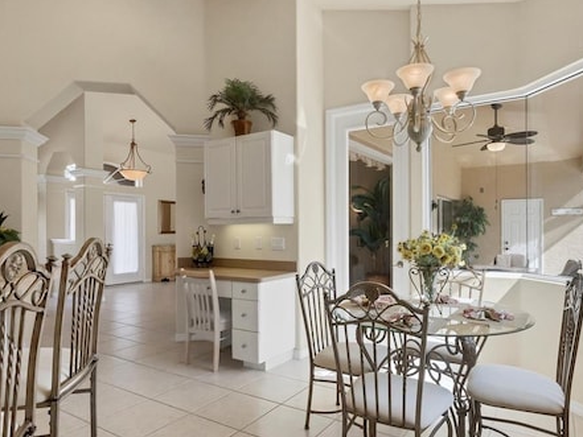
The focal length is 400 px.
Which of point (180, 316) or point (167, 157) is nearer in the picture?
point (180, 316)

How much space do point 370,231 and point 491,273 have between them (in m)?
1.32

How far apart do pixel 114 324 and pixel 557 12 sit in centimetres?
609

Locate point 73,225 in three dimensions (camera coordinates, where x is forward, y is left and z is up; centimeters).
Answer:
(946, 504, -17)

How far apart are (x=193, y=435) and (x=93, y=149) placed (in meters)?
5.98

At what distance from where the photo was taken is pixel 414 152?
4.07 m

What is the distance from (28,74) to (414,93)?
424 cm

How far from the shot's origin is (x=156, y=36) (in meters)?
4.69

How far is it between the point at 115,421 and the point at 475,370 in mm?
2384

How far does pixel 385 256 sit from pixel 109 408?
2.96m

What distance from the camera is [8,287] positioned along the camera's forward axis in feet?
3.31

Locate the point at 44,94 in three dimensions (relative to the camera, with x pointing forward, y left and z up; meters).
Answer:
(4.55, 2.71, 1.36)

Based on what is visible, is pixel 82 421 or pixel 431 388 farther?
pixel 82 421

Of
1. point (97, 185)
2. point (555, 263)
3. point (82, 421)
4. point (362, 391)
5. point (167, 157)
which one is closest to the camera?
point (362, 391)

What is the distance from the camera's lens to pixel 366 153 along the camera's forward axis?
14.8ft

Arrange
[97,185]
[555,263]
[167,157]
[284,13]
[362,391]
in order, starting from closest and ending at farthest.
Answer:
1. [362,391]
2. [555,263]
3. [284,13]
4. [97,185]
5. [167,157]

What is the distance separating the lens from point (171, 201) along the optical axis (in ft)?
36.5

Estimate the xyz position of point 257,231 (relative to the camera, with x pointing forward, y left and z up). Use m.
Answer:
(4.33, 0.37, -0.15)

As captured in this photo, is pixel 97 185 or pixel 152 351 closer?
pixel 152 351

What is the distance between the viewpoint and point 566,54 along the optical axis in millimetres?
3138

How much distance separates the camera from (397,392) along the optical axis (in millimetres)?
1901

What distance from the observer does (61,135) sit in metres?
7.22

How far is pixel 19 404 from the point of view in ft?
4.45
